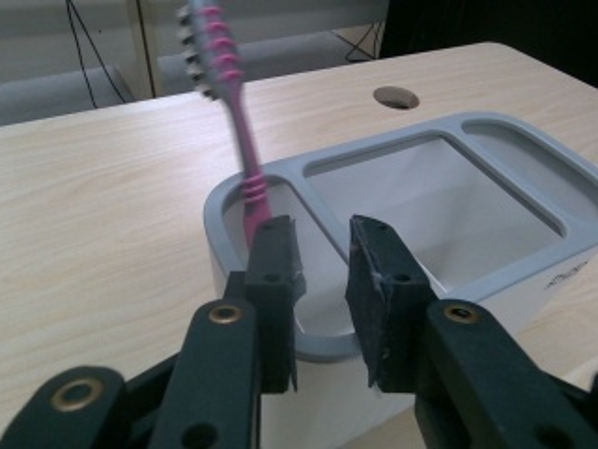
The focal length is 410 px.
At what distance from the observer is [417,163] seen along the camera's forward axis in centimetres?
18.5

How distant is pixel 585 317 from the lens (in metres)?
0.253

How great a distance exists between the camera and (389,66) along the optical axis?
0.484m

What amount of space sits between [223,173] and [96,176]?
96 mm

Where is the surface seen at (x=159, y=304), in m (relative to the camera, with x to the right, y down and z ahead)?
(-0.081, 0.046, 0.231)

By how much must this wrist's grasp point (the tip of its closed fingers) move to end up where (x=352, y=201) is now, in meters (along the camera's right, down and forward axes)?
(0.018, -0.018, 0.066)

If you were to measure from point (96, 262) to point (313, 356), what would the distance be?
20.9 centimetres

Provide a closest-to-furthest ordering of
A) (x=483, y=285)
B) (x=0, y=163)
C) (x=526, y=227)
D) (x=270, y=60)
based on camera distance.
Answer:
(x=483, y=285), (x=526, y=227), (x=0, y=163), (x=270, y=60)

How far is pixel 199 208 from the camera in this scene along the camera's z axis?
0.946 ft

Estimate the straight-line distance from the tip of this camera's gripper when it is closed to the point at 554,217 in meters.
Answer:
0.089

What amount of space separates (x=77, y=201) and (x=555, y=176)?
11.29 inches

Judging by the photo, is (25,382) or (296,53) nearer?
(25,382)

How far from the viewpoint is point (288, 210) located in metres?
0.150

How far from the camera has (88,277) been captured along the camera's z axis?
23.9cm

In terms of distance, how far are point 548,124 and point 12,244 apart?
1.580 feet

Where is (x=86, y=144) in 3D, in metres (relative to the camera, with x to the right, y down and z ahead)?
(-0.176, -0.066, 0.328)

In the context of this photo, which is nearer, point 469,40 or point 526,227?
point 526,227

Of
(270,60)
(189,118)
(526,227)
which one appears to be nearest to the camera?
(526,227)

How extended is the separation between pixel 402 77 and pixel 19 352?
0.439 metres

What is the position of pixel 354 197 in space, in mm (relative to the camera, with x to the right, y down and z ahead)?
(24, -12, 179)

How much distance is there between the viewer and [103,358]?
20.5 cm

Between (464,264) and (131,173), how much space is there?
0.243 m

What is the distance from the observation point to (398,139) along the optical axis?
0.167 m

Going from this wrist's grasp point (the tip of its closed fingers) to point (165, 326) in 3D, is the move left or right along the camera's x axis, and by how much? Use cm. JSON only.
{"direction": "left", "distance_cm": 7.9}

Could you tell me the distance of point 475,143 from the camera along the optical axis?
0.170 meters

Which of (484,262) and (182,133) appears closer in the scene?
(484,262)

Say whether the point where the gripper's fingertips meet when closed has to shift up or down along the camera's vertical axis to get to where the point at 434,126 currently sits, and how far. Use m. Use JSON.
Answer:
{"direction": "up", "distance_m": 0.049}
